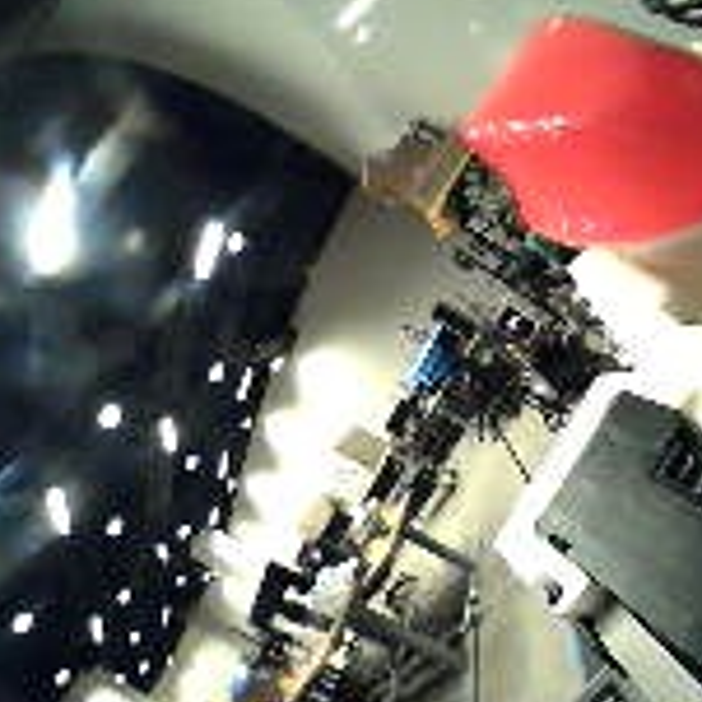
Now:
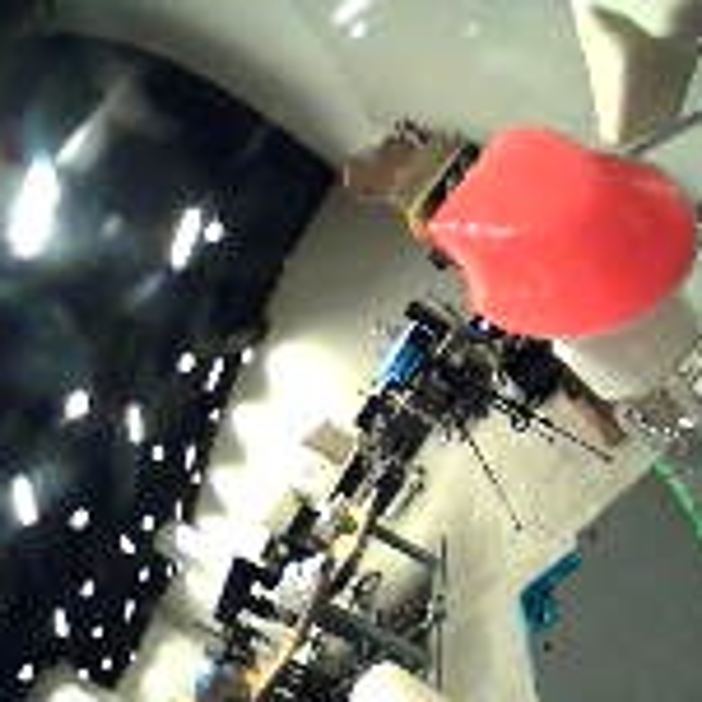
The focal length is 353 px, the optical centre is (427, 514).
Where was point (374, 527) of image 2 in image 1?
[408, 531]
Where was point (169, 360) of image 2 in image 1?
[199, 369]
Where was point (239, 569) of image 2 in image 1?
[272, 574]
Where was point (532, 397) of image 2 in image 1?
[564, 393]
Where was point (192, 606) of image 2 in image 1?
[228, 611]
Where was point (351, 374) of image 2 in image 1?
[381, 379]
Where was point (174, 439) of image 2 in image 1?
[207, 448]
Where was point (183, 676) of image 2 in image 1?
[218, 680]
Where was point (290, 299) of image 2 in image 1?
[316, 307]
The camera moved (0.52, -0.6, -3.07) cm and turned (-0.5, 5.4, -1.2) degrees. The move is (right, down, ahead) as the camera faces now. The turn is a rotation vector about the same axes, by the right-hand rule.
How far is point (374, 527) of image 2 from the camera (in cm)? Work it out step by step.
Same point in image 1: (408, 531)
Lens distortion: small
Corrected for the turn = (408, 531) rotated by (0.5, -5.4, 1.2) degrees = (374, 527)
Shift in x = 374 − 374 = 0 px, too small to triangulate
Estimated depth ≈ 236.9 cm
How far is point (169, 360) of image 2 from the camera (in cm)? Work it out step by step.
Same point in image 1: (199, 369)
Lens distortion: too large to triangulate
Estimated depth ≈ 385.4 cm
